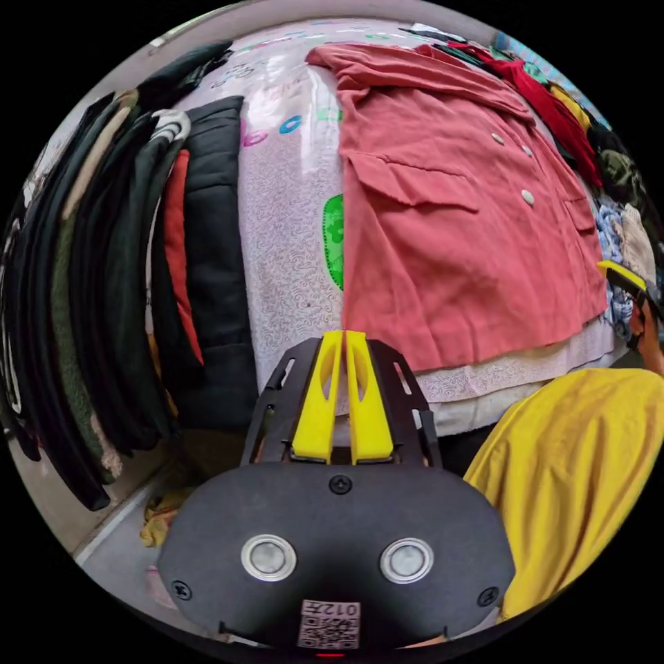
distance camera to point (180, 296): 18.2 cm
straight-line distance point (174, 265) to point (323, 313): 18.8 cm
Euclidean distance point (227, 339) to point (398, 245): 22.1 cm
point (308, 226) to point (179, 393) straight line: 24.1 cm
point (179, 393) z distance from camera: 17.6 cm
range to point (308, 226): 19.5 cm
